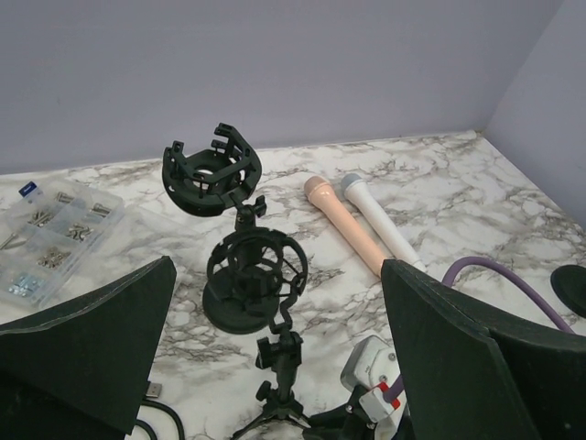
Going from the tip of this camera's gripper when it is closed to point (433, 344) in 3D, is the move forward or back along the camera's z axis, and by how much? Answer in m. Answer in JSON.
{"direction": "back", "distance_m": 0.053}

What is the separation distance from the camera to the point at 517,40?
2.585ft

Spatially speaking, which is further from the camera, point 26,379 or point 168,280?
point 168,280

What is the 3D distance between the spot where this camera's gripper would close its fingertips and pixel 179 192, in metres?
0.244

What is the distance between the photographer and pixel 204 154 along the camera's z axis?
0.429 metres

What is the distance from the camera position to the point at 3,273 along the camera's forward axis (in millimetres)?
484

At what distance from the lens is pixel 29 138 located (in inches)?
23.40

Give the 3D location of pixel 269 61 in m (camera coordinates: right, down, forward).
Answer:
(-0.046, -0.289, 0.637)

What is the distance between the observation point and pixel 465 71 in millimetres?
803

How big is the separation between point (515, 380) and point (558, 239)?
811 millimetres

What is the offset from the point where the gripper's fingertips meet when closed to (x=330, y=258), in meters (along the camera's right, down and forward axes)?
(0.063, 0.038, 0.443)

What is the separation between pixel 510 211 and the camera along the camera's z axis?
0.747 metres

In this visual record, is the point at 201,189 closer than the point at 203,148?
Yes

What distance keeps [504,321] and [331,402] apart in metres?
0.410

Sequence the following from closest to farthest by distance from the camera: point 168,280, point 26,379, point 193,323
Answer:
point 26,379
point 168,280
point 193,323

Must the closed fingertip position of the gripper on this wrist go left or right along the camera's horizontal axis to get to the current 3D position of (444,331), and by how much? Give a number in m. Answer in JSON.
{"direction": "right", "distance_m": 0.044}

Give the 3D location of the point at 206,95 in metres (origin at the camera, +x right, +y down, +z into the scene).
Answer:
(-0.161, -0.232, 0.645)

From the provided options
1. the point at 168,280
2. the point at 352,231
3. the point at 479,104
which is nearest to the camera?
the point at 168,280

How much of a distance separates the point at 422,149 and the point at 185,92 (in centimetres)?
55.0

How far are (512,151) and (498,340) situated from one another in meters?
1.008

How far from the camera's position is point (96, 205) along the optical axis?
55.6 centimetres

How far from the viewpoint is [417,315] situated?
109 mm

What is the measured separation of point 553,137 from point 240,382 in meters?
0.852

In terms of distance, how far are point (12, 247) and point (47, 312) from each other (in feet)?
1.792

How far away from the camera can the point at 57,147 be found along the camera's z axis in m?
0.621

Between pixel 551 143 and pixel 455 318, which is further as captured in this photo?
pixel 551 143

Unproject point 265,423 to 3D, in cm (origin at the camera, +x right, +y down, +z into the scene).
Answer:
(-3.5, 23.2, 41.4)
